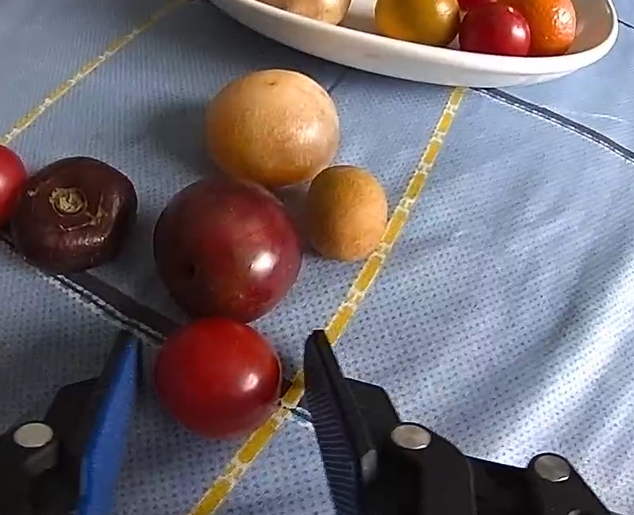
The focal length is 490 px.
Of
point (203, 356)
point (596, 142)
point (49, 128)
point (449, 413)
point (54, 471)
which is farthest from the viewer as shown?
point (596, 142)

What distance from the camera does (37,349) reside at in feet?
0.415

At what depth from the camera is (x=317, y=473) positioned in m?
0.119

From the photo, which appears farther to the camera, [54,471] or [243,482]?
[243,482]

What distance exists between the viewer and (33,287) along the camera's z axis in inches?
5.42

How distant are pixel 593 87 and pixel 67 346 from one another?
10.73 inches

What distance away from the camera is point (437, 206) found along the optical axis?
171mm

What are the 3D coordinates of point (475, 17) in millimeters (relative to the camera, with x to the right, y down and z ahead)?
(71, -98, 182)

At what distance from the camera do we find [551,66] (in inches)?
6.64

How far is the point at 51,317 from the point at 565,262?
17.6cm

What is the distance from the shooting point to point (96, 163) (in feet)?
0.482

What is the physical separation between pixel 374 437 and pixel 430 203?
10.5cm

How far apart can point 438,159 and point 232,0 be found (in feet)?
0.339

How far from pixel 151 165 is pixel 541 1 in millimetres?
187

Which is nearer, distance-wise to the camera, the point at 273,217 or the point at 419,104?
the point at 273,217

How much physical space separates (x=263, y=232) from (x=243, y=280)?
13mm

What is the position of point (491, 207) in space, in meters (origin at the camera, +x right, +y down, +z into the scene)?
(0.065, -0.017, 0.173)

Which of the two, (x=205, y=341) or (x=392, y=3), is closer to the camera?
(x=205, y=341)

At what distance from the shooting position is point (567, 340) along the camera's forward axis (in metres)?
0.145

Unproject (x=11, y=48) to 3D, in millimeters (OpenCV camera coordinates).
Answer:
(-165, -115, 212)

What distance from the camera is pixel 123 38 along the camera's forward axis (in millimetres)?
217

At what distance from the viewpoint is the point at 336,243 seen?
0.140 metres

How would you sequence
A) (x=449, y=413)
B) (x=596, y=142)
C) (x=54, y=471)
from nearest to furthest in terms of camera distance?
(x=54, y=471), (x=449, y=413), (x=596, y=142)
